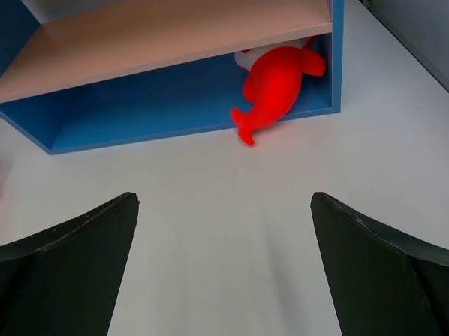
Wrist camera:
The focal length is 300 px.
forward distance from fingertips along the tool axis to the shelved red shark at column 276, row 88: 236 mm.
